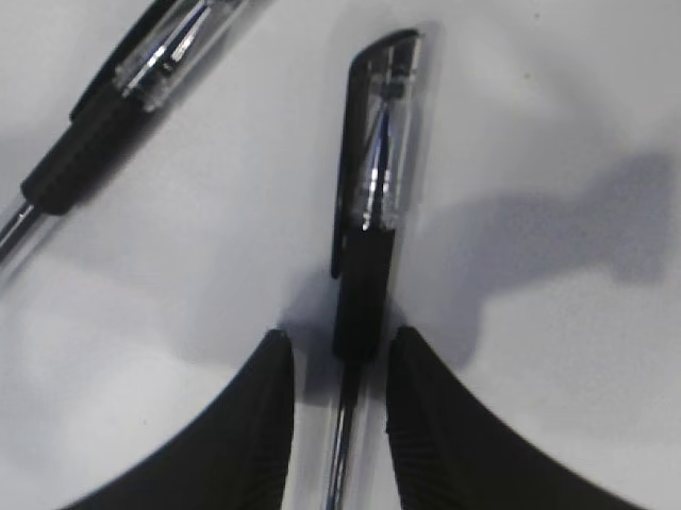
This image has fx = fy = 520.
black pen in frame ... Yes
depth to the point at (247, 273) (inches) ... 5
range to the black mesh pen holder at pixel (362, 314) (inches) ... Not in view
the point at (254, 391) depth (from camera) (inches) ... 4
